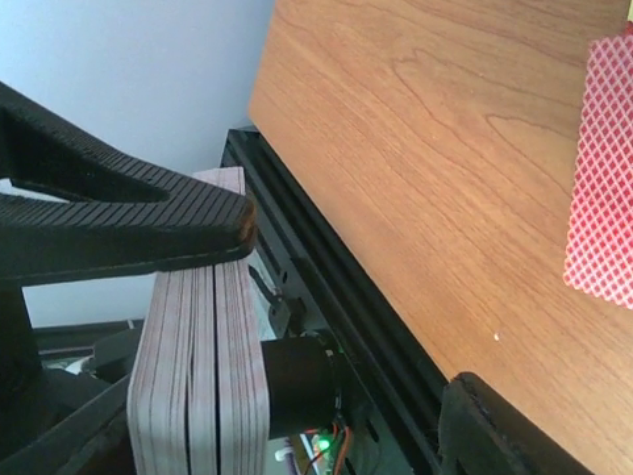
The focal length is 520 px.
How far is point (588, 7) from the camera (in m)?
0.199
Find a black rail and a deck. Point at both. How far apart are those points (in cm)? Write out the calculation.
Black rail: at (333, 255), depth ≈ 36.5 cm
Deck: at (202, 387), depth ≈ 5.8 cm
Difference across the image ≈ 3.2 cm
Depth difference = 36.5 − 5.8 = 30.7 cm
Distance = √(difference across the image² + depth difference²) = √(3.2² + 30.7²) = 30.9 cm
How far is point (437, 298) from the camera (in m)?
0.269
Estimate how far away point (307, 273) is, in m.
0.390
